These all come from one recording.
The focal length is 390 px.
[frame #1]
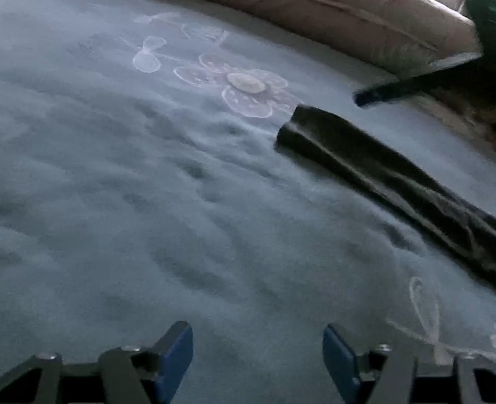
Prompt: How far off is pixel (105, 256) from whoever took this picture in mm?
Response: 228

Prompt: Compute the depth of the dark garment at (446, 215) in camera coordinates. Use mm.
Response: 369

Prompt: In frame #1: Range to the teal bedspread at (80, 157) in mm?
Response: 290

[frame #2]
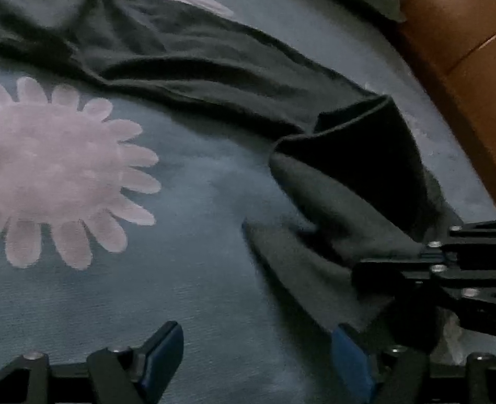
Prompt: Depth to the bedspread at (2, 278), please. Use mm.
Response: 151

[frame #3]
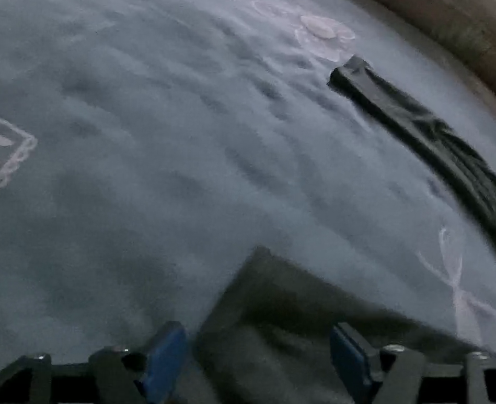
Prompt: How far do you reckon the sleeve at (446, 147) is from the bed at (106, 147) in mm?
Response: 370

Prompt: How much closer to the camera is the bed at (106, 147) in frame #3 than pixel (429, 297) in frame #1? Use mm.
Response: 59

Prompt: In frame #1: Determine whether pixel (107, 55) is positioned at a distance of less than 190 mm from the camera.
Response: no

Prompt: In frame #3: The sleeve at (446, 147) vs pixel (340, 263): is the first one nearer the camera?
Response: no

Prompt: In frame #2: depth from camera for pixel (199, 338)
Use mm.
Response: 197

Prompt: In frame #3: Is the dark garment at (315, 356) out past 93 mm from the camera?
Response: yes

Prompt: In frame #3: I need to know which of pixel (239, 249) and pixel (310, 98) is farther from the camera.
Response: pixel (310, 98)

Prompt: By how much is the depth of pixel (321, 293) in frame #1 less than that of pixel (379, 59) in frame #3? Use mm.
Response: 261

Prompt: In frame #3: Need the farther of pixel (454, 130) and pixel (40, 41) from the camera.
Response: pixel (454, 130)

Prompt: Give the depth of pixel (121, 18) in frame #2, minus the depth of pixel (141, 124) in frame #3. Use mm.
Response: 57

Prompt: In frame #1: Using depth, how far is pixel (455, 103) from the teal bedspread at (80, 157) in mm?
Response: 854

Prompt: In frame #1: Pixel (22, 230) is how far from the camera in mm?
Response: 221

